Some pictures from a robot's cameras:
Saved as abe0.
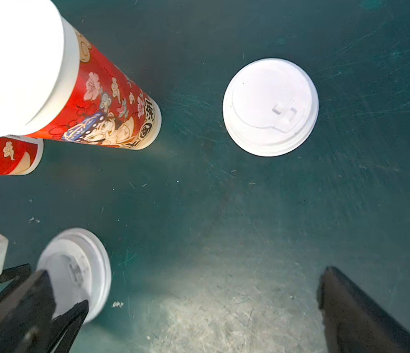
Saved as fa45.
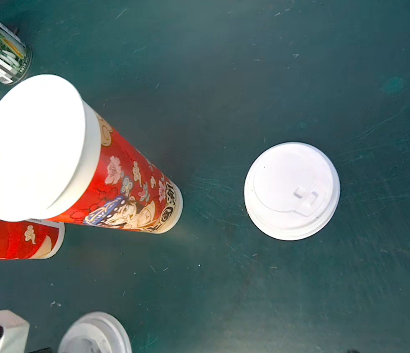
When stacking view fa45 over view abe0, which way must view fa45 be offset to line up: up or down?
Up
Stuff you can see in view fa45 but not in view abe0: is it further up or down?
Up
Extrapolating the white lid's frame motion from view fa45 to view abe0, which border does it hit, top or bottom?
Top
